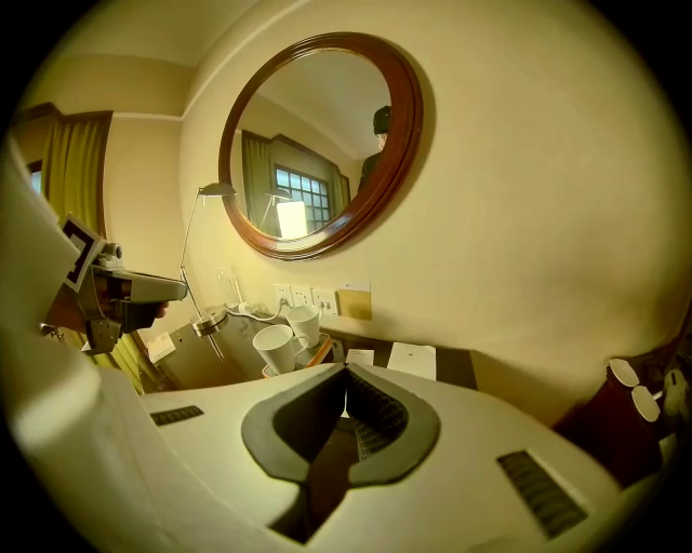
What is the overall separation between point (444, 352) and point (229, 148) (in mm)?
1077

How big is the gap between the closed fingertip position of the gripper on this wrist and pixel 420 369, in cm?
33.0

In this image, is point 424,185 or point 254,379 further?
point 254,379

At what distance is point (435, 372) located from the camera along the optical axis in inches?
12.65

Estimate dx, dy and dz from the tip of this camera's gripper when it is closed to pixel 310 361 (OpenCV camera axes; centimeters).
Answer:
(-8.1, 14.2, 25.1)

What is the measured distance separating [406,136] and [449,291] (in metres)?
0.36

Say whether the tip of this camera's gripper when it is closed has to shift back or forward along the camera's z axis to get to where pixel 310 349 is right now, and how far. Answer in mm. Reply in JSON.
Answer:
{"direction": "forward", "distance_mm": 290}

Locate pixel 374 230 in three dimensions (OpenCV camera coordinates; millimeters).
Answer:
(65, -120, 385)

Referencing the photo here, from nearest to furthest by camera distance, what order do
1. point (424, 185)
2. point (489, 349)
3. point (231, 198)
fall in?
1. point (424, 185)
2. point (489, 349)
3. point (231, 198)

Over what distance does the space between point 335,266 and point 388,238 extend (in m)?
0.17

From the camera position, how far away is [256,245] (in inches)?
21.41

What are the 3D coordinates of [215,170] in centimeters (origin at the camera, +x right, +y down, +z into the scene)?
(-64.7, -53.6, 57.5)

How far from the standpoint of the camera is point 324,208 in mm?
407

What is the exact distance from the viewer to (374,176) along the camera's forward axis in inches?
12.74

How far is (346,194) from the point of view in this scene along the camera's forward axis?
37.1 centimetres

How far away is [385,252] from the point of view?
0.39 m

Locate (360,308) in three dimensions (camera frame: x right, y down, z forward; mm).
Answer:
(37, 85, 472)

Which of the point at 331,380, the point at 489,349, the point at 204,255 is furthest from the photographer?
the point at 204,255

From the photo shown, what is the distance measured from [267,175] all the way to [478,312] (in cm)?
73.0

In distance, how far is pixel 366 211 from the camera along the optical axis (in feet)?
1.16

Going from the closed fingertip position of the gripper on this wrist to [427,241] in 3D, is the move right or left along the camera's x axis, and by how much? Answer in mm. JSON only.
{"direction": "right", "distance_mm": 186}

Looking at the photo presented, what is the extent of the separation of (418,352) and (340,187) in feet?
1.54

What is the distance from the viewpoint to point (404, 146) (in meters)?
0.27

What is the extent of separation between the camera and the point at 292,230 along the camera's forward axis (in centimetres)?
47.2

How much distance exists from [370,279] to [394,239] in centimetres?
12.2

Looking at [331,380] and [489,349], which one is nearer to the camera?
[331,380]

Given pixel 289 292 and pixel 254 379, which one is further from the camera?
pixel 289 292
